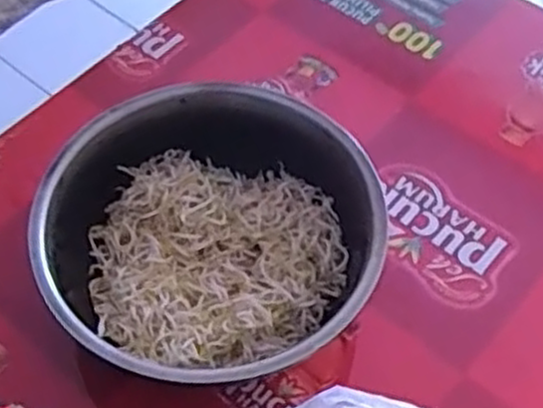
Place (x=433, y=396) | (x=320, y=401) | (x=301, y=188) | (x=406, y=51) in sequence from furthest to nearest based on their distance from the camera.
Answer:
(x=406, y=51)
(x=301, y=188)
(x=433, y=396)
(x=320, y=401)

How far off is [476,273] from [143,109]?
0.35 metres

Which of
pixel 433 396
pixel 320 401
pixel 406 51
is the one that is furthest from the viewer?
pixel 406 51

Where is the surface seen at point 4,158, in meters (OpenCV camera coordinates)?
(-0.288, -0.049, 0.805)

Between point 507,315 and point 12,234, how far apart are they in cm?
48.3

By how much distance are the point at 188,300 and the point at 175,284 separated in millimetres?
19

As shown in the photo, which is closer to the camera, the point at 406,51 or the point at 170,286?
the point at 170,286

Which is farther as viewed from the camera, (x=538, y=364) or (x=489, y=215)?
(x=489, y=215)

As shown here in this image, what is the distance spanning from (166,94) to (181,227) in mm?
127

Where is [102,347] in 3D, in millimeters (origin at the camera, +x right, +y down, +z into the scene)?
(-129, 109, 568)

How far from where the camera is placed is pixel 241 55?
900 millimetres

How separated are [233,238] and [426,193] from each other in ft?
0.69

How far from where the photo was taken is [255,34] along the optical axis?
2.999 ft

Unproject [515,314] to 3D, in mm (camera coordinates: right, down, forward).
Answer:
(222, 102, 721)

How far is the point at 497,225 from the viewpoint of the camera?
30.52 inches

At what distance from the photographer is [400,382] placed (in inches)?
26.95

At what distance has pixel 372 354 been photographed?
0.70 meters

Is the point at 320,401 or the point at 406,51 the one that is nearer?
the point at 320,401

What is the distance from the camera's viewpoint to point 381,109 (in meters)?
0.86

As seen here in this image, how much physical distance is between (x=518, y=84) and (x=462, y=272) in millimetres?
252

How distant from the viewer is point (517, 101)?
33.93 inches

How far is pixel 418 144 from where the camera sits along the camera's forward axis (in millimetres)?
827

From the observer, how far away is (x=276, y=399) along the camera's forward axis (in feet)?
2.19
